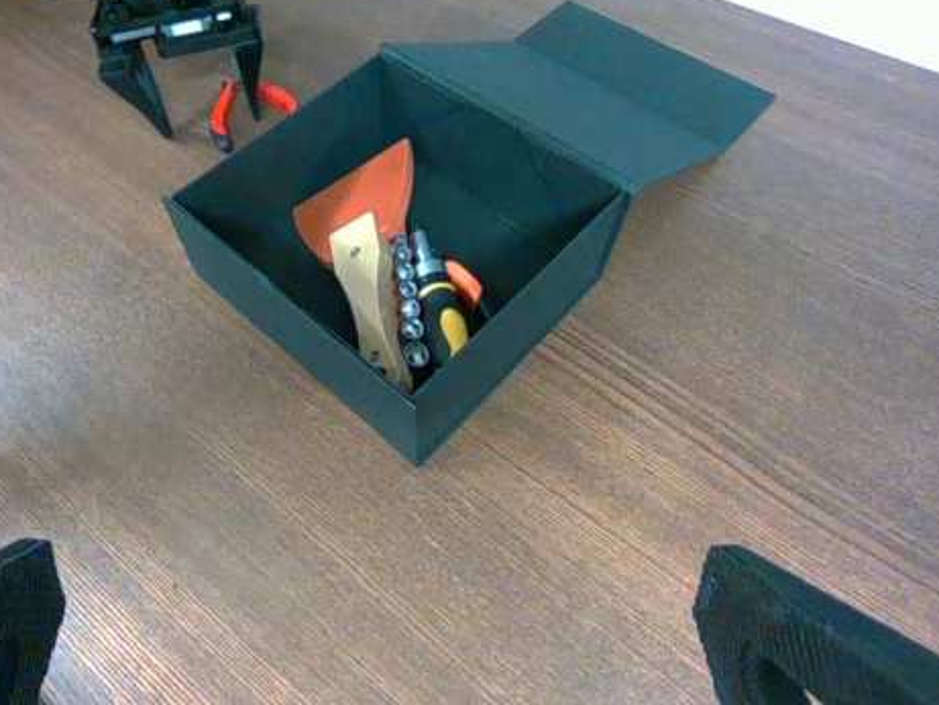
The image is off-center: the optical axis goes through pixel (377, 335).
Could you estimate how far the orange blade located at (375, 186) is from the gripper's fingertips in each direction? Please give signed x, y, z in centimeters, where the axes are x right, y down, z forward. (-0.1, -13.3, 33.9)
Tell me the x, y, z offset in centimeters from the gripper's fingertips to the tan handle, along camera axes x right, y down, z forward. (-0.8, -8.2, 31.2)
